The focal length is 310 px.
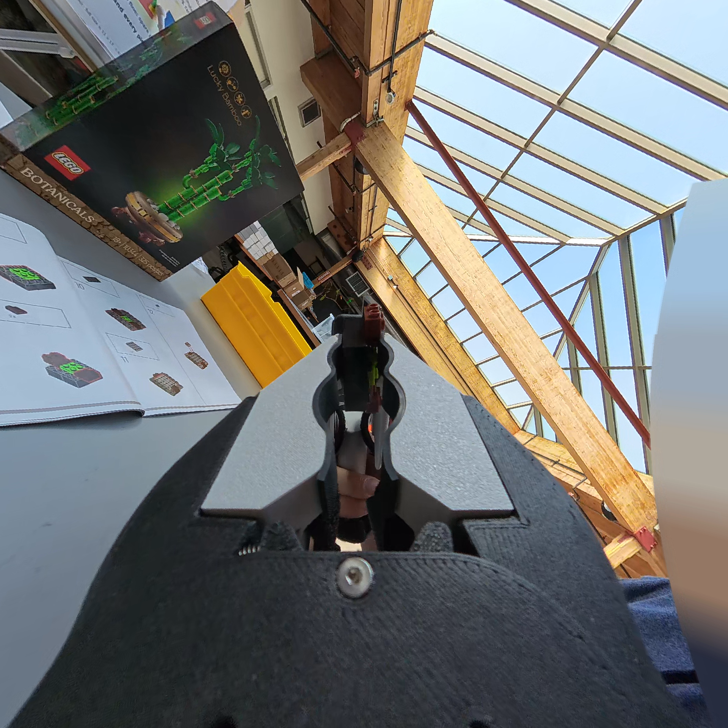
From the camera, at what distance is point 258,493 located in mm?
67

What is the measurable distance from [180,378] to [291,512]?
0.33 metres

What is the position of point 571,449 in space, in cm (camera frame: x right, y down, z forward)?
(308.0, 126.3, 453.1)

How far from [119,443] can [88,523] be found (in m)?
0.06

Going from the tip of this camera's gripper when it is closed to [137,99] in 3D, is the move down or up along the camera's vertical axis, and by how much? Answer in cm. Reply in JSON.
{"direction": "up", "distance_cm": 24.5}

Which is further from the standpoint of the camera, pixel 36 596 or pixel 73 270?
pixel 73 270

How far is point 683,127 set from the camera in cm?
360.5

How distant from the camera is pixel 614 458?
14.855 feet

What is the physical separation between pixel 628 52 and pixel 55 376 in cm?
533.0

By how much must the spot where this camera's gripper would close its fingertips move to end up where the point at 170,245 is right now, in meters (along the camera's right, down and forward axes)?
(-0.269, -0.151, 0.271)

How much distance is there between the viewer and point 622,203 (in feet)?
15.86

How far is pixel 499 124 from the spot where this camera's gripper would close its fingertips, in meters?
6.09

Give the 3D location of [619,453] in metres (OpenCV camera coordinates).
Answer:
(3.798, 1.328, 4.543)

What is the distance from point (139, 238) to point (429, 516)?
19.37 inches

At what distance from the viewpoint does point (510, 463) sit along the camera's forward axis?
73 mm

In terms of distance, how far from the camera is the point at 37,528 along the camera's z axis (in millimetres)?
143

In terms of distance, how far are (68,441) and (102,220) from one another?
1.017 ft

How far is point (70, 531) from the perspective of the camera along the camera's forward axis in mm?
154

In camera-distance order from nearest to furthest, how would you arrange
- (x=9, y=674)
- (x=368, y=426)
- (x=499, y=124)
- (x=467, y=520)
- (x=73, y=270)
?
1. (x=467, y=520)
2. (x=9, y=674)
3. (x=368, y=426)
4. (x=73, y=270)
5. (x=499, y=124)

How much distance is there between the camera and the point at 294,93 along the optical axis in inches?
191.47

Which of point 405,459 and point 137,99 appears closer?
point 405,459

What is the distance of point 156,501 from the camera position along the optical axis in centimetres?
6.6

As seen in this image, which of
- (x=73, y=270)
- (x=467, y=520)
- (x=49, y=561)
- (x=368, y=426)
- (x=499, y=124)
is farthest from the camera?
(x=499, y=124)

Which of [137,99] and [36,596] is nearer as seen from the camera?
[36,596]

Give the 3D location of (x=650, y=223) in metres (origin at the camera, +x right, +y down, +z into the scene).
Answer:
(4.542, -2.227, 4.843)

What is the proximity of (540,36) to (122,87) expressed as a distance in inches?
203.80

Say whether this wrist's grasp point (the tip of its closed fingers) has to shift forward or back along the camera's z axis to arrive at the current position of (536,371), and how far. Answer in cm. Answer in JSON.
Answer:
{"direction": "forward", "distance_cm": 441.7}
